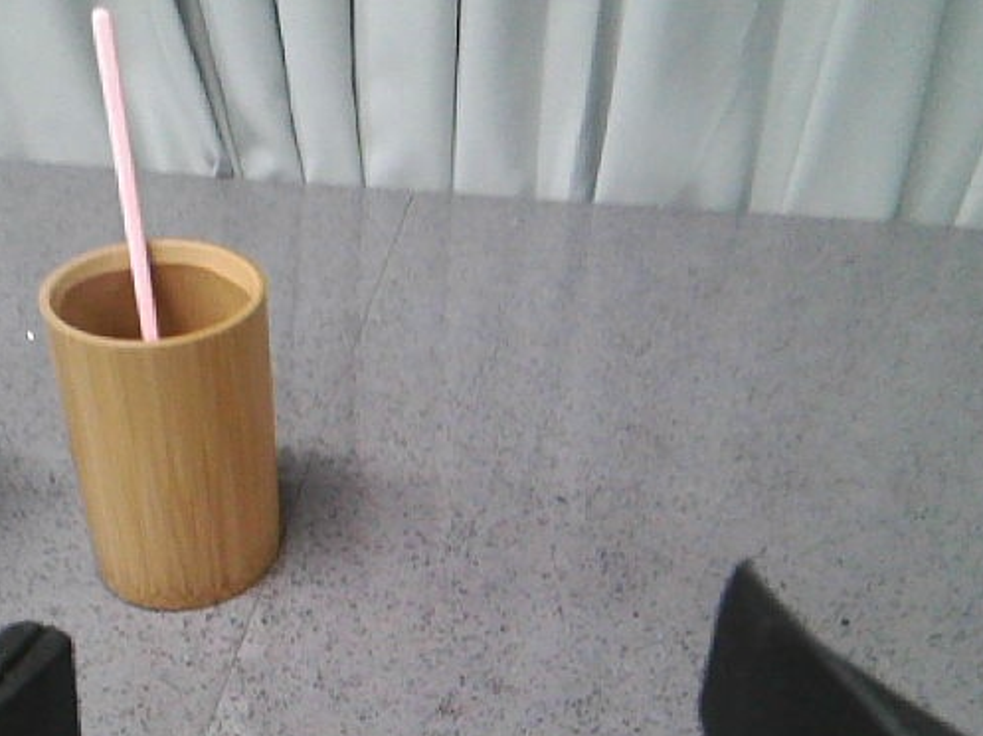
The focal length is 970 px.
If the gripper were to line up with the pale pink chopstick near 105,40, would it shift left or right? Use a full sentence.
Relative to the gripper, the pale pink chopstick near 105,40 is on the left.

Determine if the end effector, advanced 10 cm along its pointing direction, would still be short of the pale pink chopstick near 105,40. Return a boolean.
true

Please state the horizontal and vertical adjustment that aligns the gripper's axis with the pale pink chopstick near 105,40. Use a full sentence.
It's 9.5 cm to the left and 7.4 cm up in the gripper's frame.

